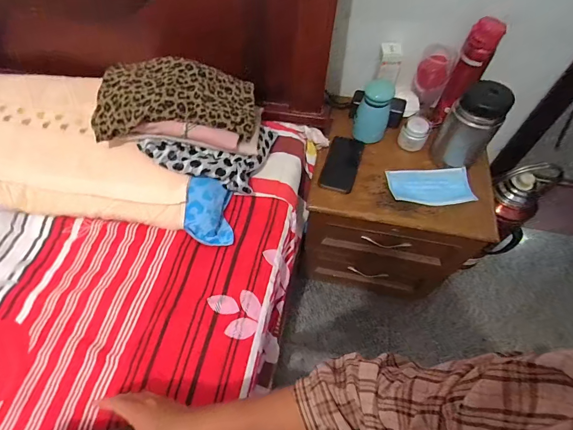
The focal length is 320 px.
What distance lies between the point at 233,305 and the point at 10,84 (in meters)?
0.735

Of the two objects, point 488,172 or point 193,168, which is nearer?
point 193,168

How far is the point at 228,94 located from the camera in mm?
657

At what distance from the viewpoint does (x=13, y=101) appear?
718 millimetres

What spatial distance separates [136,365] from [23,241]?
0.372 meters

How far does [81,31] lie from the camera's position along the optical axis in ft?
2.737

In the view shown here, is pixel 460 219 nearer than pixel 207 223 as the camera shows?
No

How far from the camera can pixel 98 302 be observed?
552 millimetres

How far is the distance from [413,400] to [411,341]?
78.6 cm

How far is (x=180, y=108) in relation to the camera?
59.3 cm

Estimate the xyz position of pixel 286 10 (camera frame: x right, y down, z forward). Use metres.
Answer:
(-0.003, -0.403, 0.681)

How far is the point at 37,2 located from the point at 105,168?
1.656 ft

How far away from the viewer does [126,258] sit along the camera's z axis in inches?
23.58

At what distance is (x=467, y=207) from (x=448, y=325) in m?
0.493

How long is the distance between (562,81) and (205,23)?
898 millimetres

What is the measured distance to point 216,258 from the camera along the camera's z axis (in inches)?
23.86

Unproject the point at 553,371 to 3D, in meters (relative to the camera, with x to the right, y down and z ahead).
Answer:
(0.163, 0.096, 0.200)

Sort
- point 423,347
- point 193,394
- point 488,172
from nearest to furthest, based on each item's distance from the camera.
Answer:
point 193,394 < point 488,172 < point 423,347

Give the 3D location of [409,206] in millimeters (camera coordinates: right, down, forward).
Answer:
(274, -15, 751)

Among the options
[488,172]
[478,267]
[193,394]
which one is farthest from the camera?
[478,267]

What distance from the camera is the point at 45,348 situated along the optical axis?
0.509 meters

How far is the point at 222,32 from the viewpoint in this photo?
2.575 feet
